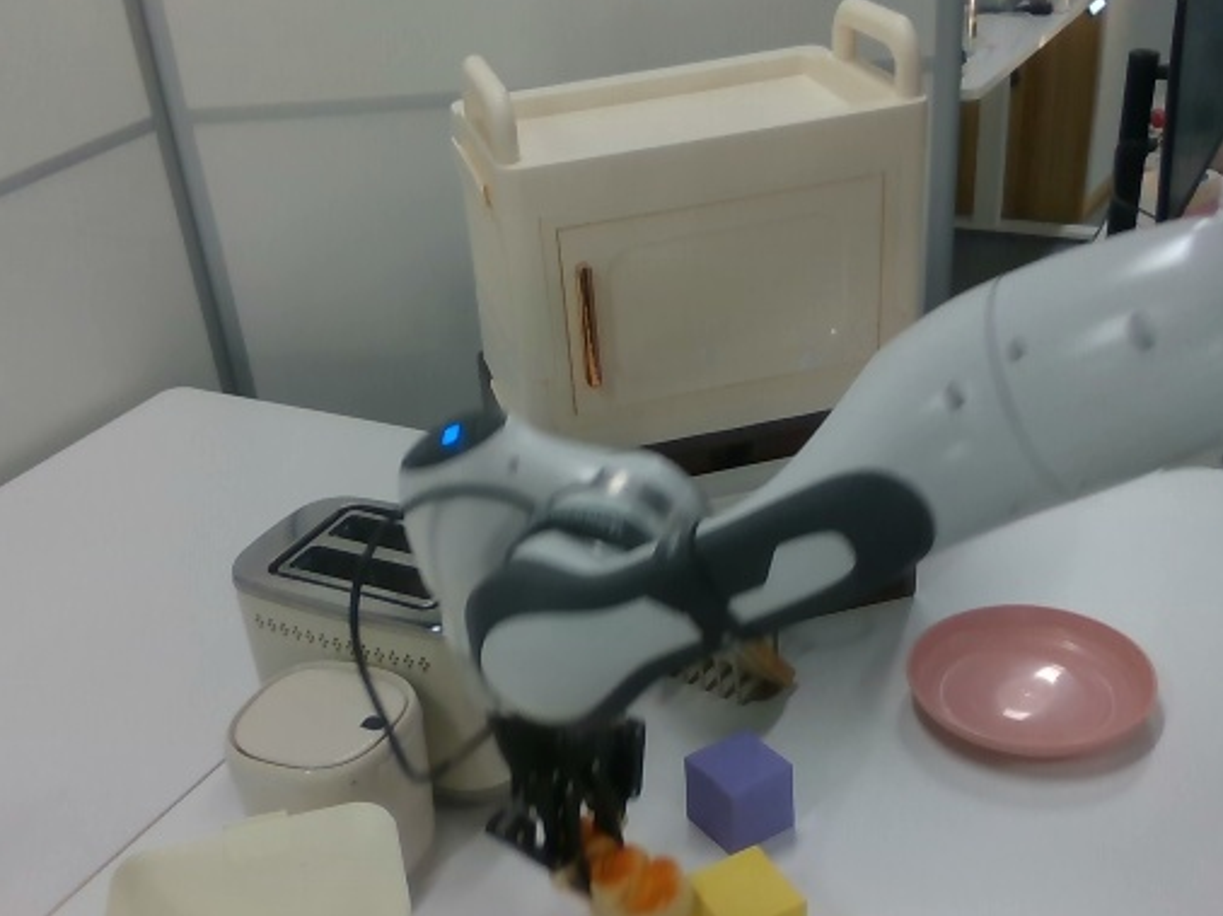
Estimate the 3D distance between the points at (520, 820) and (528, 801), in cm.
1.5
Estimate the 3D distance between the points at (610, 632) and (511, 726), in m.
0.21
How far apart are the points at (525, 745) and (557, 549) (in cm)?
20.8
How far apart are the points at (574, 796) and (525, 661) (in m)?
0.24
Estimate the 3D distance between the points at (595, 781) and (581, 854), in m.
0.05
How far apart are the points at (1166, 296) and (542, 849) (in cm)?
53.2
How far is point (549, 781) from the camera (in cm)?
95.0
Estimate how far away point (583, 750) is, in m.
0.93
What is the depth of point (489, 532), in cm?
82.6
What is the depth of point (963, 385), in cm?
64.7
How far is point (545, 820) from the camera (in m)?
0.98
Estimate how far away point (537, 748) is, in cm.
91.8
